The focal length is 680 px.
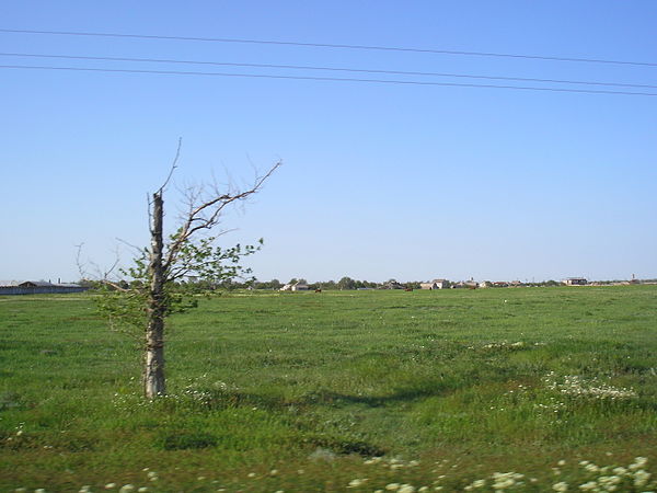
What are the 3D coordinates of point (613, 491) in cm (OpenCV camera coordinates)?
(281, 241, 667)

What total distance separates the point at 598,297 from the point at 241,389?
49652mm

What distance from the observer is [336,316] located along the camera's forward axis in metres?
40.6

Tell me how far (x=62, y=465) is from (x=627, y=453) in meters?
7.56

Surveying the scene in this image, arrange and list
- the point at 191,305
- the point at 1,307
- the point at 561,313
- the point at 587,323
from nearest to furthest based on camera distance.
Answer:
the point at 191,305
the point at 587,323
the point at 561,313
the point at 1,307

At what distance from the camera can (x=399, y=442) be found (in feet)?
36.3

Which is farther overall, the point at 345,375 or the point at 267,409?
the point at 345,375

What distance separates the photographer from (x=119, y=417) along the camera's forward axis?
457 inches

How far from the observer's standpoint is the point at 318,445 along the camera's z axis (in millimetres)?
10375

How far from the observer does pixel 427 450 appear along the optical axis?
409 inches

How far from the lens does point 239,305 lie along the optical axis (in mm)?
55031

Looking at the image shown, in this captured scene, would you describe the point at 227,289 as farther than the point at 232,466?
Yes

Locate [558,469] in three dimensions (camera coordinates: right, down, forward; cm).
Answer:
(268, 259, 787)

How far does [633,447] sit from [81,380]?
12009mm

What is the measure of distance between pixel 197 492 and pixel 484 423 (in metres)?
5.95

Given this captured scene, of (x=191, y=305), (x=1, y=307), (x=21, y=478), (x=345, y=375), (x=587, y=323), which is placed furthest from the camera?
(x=1, y=307)

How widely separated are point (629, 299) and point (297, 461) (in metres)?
49.3

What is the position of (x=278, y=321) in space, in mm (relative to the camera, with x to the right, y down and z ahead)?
(-2658, 4002, 36125)

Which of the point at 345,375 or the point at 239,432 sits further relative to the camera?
the point at 345,375

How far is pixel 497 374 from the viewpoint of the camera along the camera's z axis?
15.7 m

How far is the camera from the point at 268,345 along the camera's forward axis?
75.7 feet

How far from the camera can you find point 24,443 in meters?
10.4

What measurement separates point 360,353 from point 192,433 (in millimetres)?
9920
